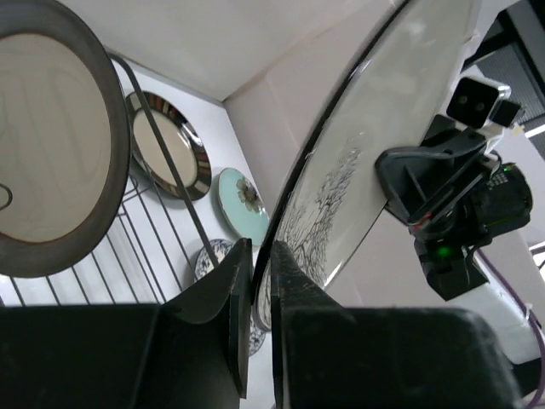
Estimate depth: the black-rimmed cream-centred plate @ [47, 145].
Roughly 26.8 cm from the viewpoint.
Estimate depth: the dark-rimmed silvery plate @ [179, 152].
Roughly 66.3 cm from the viewpoint.
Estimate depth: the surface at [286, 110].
Roughly 95.3 cm from the viewpoint.
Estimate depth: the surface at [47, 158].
Roughly 26.9 cm from the viewpoint.
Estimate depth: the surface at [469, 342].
Roughly 3.2 cm from the viewpoint.
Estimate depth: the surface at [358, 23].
Roughly 84.5 cm from the viewpoint.
